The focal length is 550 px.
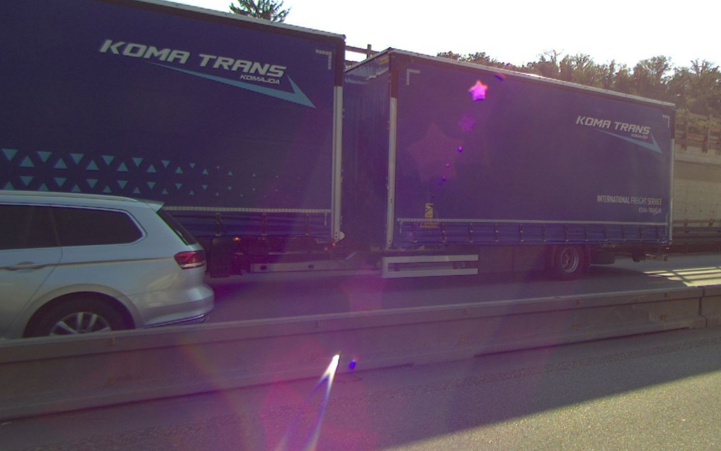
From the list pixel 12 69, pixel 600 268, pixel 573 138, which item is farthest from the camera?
pixel 600 268

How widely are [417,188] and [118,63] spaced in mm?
4794

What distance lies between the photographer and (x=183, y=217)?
5165 mm

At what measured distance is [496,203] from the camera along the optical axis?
10.3m

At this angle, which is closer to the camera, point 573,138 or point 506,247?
point 506,247

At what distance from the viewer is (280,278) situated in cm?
1009

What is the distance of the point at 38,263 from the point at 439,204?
6.47m

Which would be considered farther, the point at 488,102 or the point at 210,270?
the point at 488,102

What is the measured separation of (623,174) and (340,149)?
684 cm

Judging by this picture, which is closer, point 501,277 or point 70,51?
point 70,51

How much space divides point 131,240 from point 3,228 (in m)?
0.87

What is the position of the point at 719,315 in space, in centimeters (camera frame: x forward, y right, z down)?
(516, 357, 87)

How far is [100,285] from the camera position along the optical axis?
185 inches

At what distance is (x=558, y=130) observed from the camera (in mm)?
10893

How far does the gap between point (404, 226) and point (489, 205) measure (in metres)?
1.89

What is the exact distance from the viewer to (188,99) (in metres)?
7.90

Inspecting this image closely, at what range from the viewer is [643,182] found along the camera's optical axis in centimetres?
1208

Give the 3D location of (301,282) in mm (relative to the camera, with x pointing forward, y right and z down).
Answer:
(9643, -971, 925)

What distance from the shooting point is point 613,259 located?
1425cm

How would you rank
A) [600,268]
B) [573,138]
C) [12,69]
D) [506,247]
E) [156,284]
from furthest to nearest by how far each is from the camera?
[600,268], [573,138], [506,247], [12,69], [156,284]

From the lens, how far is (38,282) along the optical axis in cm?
455

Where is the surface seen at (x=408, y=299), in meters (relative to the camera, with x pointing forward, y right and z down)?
(8.61, 0.77, 1.10)

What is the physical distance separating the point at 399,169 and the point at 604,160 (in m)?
5.13
